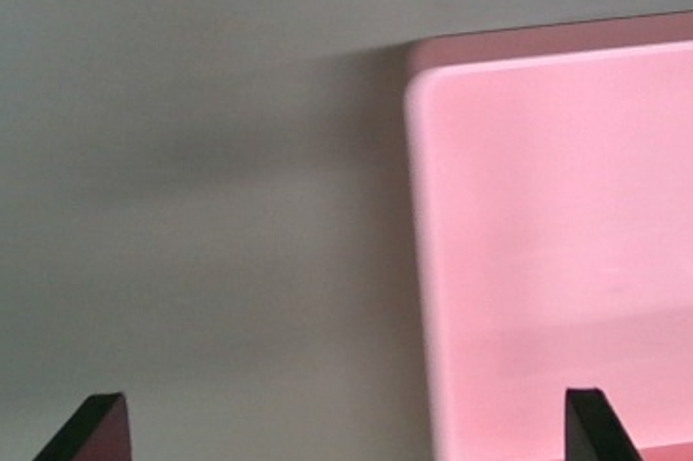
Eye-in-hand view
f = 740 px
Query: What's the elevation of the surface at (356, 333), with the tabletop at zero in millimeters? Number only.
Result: 0
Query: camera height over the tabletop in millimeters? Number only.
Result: 393
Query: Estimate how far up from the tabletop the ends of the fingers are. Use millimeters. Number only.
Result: 258
